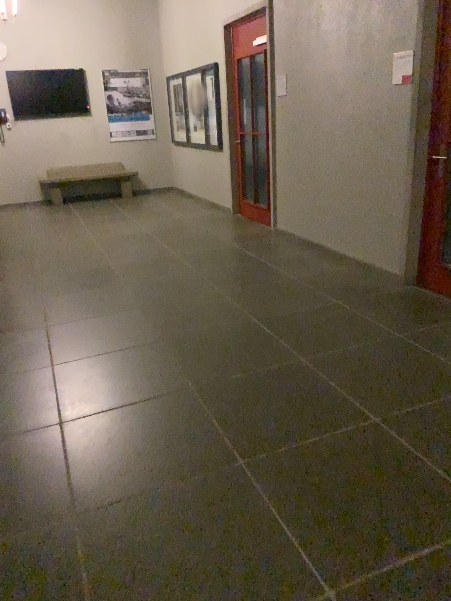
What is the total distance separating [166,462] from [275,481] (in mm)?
476

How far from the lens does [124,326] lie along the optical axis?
357cm

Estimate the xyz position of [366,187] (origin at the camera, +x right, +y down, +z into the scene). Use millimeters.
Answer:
(1216, -909, 4277)

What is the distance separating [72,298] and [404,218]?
2754 millimetres

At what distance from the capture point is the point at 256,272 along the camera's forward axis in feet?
14.9

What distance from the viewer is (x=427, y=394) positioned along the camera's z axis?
252 cm

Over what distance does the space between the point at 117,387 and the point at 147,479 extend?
80cm

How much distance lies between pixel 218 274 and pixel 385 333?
1.80 meters

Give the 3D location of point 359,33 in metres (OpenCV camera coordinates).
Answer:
(1.08, -2.09, 4.00)

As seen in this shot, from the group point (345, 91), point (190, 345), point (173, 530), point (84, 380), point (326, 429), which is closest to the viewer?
point (173, 530)

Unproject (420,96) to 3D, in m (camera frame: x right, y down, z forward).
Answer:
(1.39, -1.40, 3.54)

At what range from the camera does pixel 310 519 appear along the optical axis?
70.6 inches

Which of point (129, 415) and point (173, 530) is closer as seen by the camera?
point (173, 530)

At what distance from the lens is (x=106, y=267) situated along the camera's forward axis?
497 cm

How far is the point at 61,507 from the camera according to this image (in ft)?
6.34

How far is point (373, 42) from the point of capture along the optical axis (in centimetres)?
388

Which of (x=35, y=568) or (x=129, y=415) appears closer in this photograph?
(x=35, y=568)

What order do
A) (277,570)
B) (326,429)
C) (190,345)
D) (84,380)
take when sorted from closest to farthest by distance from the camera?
(277,570) < (326,429) < (84,380) < (190,345)

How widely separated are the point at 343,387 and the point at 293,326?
82cm

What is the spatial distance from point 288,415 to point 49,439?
45.0 inches

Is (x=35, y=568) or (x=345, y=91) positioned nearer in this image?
(x=35, y=568)

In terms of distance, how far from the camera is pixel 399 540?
168cm

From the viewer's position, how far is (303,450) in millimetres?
2160
